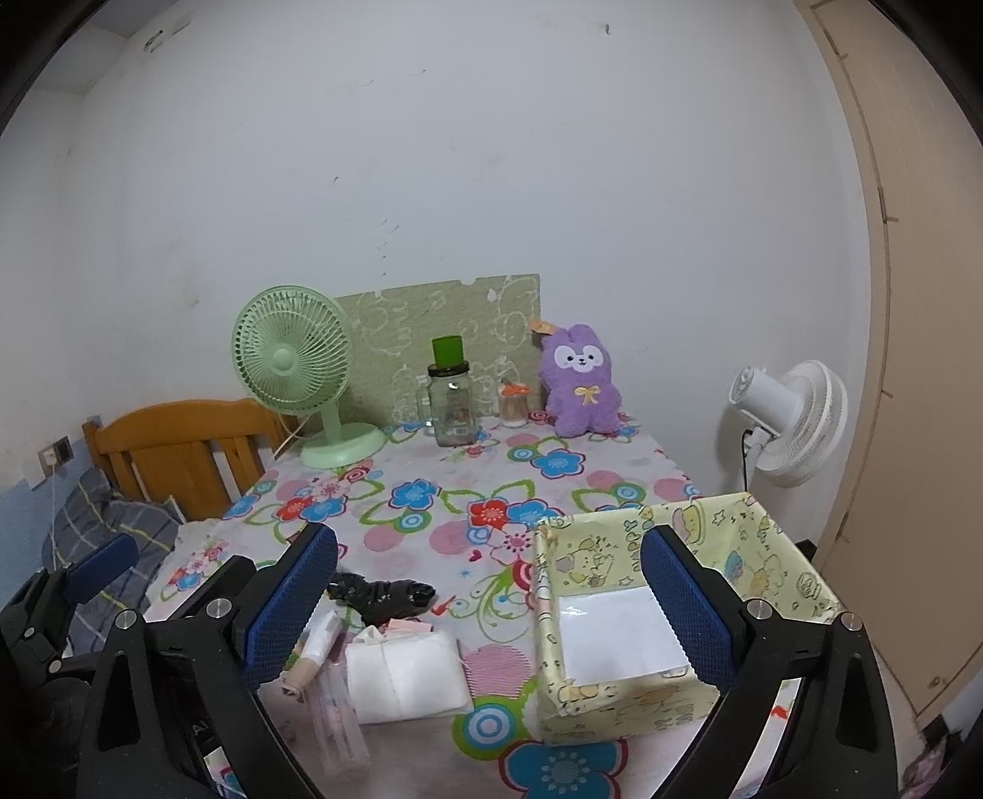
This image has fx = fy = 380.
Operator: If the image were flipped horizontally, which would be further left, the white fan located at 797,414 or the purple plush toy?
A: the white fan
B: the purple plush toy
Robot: A: the white fan
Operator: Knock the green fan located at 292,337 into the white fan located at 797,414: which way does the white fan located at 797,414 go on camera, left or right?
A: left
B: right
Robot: B: right
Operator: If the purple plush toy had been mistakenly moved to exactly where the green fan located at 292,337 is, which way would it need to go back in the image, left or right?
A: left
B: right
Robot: B: right
